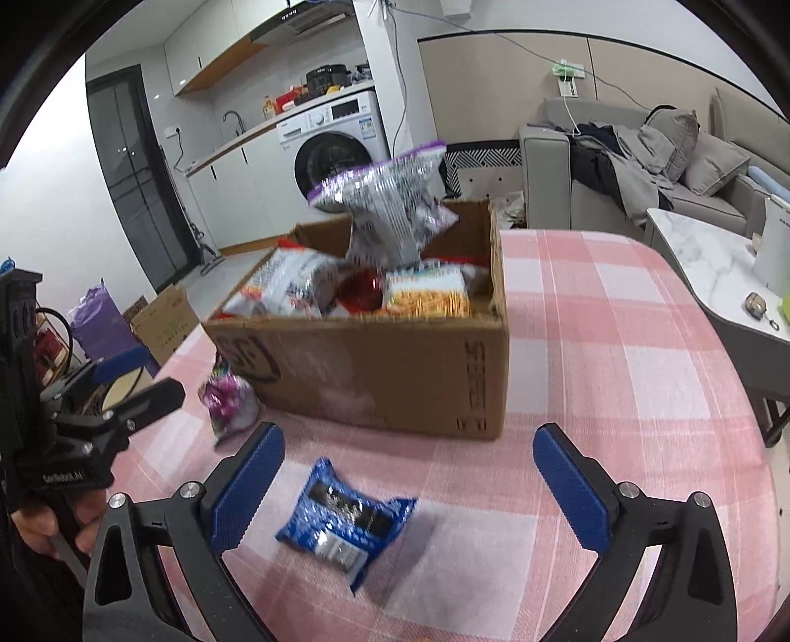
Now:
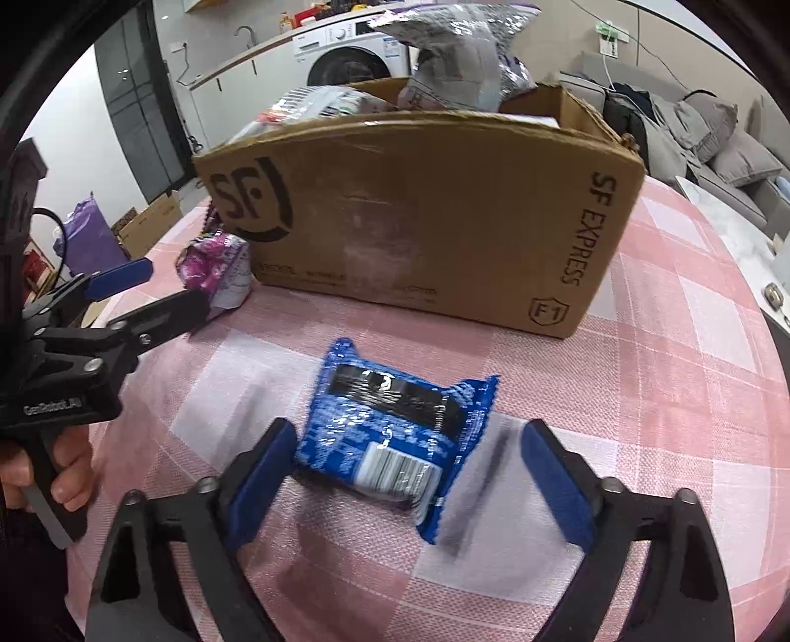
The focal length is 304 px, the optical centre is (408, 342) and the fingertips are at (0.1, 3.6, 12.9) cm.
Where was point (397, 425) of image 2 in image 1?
[343, 524]
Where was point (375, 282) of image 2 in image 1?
[346, 412]
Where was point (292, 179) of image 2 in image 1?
[273, 350]
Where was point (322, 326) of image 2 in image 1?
[312, 443]
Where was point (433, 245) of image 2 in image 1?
[377, 395]
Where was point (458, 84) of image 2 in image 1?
[383, 248]
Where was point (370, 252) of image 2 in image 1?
[337, 395]
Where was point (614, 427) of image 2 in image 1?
[534, 504]
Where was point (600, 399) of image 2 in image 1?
[523, 483]
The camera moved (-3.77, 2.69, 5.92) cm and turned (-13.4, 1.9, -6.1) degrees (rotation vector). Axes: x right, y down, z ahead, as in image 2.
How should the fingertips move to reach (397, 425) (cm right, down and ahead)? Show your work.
Match in image 1: (343, 524)
Lens distortion: too large to triangulate
Depth ≈ 10.3 cm
Right of the camera = (x − centre x) × depth / focal length = (397 − 408) × 10.3 / 304 = -0.4 cm
Down from the camera = (y − centre y) × depth / focal length = (425 − 342) × 10.3 / 304 = 2.8 cm
From the fingertips = (right, down, depth) − fingertips = (-0.4, 2.8, 10.3) − (0.1, 3.6, 12.9) = (-0.5, -0.8, -2.6) cm
Between the fingers? maybe
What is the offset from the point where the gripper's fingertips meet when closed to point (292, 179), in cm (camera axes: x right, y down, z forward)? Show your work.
Match in image 1: (273, 350)
Lens distortion: too large to triangulate
Depth ≈ 11.5 cm
Right of the camera ≈ -5.2 cm
Down from the camera ≈ -7.3 cm
From the fingertips = (right, down, depth) − fingertips = (-5.2, -7.3, 11.5) − (0.1, 3.6, 12.9) = (-5.3, -10.9, -1.4) cm
Between the fingers? no
